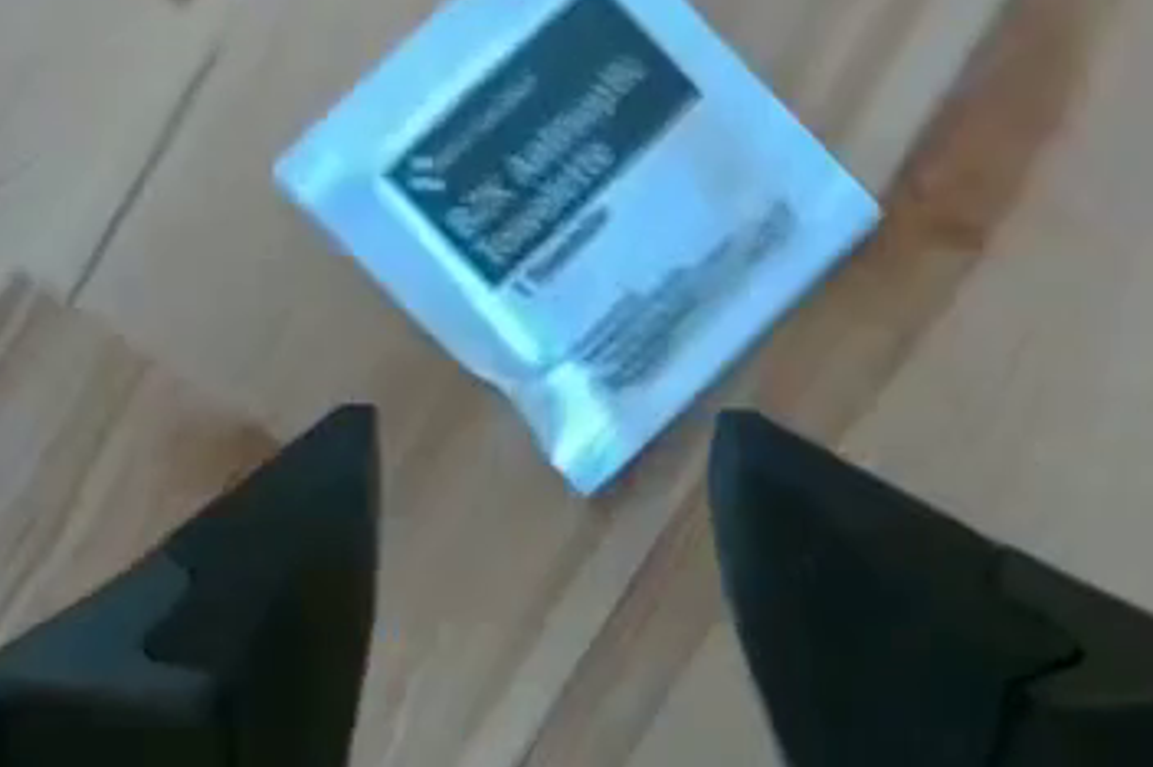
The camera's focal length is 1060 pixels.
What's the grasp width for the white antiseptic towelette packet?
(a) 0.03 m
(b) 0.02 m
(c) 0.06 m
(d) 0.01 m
c
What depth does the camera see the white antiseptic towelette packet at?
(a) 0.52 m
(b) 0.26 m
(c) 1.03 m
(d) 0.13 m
d
